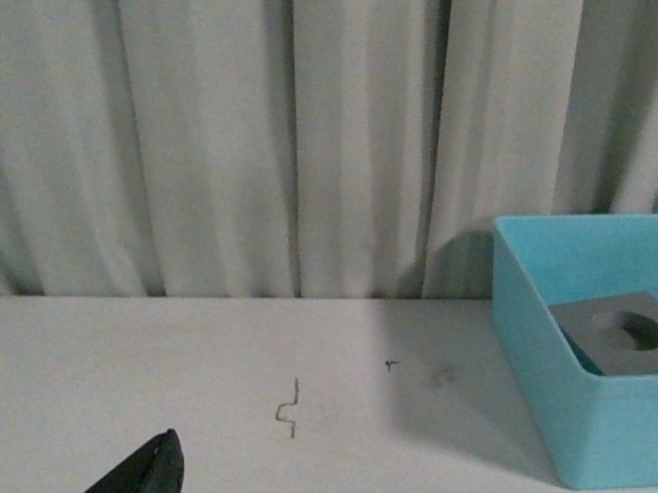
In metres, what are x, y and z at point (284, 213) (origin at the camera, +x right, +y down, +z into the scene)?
(-0.040, -0.029, 0.593)

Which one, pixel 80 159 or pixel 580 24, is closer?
pixel 580 24

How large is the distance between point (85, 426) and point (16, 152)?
240 millimetres

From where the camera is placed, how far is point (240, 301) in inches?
25.21

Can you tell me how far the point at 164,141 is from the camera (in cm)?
55.3

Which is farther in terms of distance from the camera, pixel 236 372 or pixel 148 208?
pixel 148 208

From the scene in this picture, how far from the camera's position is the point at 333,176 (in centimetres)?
56.3

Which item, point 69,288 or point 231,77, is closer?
point 231,77

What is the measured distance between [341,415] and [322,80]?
0.263m

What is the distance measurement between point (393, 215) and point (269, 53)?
0.173m

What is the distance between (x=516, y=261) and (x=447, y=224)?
0.313 ft

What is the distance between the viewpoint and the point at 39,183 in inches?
22.68

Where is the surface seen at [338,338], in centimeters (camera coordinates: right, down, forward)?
(0.9, 8.4, 58.0)

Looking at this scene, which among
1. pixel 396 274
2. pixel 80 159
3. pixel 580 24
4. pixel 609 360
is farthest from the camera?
pixel 396 274

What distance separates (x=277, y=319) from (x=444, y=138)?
0.743 feet

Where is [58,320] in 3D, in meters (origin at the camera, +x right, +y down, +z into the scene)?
(-0.253, 0.071, 0.612)

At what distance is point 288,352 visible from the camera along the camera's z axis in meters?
0.561

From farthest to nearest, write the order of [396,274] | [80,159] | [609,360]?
[396,274] > [80,159] > [609,360]

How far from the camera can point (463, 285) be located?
2.049 feet

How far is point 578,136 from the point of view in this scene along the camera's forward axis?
55.9 centimetres

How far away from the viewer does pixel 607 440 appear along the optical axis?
0.387 m

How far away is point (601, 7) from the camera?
50.8 centimetres

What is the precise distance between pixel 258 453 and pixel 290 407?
0.175 ft
